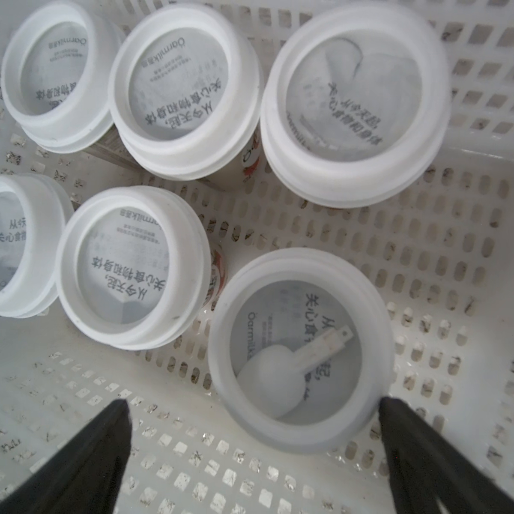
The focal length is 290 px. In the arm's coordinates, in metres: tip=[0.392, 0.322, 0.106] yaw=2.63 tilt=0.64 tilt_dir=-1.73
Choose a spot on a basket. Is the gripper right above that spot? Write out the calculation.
Basket: pixel (507, 258)
Spot straight below the gripper: (253, 412)
Offset right in the picture ≈ 0.122 m
Offset up in the picture ≈ 0.058 m
Picture right, in the arm's axes = (cos(yaw), sin(yaw)) = (cos(2.63), sin(2.63)) = (-0.872, 0.490)
Picture up, in the arm's axes = (-sin(yaw), cos(yaw)) = (-0.490, -0.872)
Move = offset right · picture right + offset up · picture up = 0.122 · (-0.872, 0.490) + 0.058 · (-0.490, -0.872) = (-0.135, 0.009) m
Goal = tip + move = (0.392, 0.322) + (-0.135, 0.009) = (0.257, 0.331) m
Distance to move = √((-0.135)² + 0.009²) = 0.135 m
Lined up (within 0.02 m)? 0.135 ≥ 0.02, so no
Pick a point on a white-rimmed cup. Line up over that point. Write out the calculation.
White-rimmed cup: pixel (13, 215)
Spot straight below the gripper: (253, 412)
Offset right in the picture ≈ -0.127 m
Offset up in the picture ≈ 0.075 m
Picture right, in the arm's axes = (cos(yaw), sin(yaw)) = (cos(2.63), sin(2.63)) = (-0.872, 0.490)
Picture up, in the arm's axes = (-sin(yaw), cos(yaw)) = (-0.490, -0.872)
Move = offset right · picture right + offset up · picture up = -0.127 · (-0.872, 0.490) + 0.075 · (-0.490, -0.872) = (0.074, -0.128) m
Goal = tip + move = (0.392, 0.322) + (0.074, -0.128) = (0.466, 0.194) m
Distance to move = √(0.074² + (-0.128)²) = 0.148 m
Lined up to begin with (within 0.02 m)? 0.148 ≥ 0.02, so no
